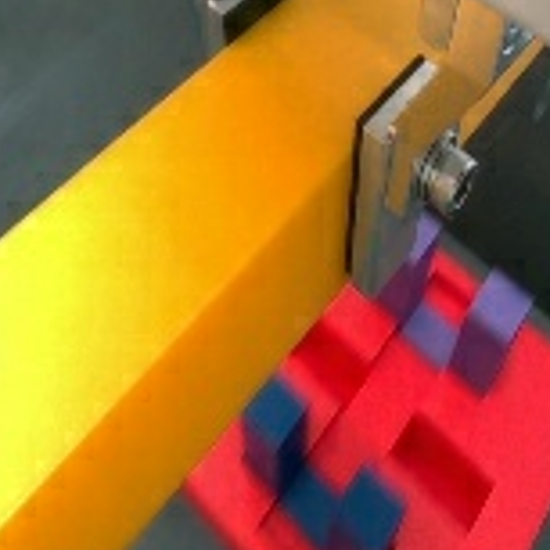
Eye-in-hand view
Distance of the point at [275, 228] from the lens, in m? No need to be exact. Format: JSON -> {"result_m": 0.11}
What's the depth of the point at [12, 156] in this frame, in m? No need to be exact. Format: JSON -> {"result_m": 0.52}
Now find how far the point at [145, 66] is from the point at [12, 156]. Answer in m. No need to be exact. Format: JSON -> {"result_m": 0.15}
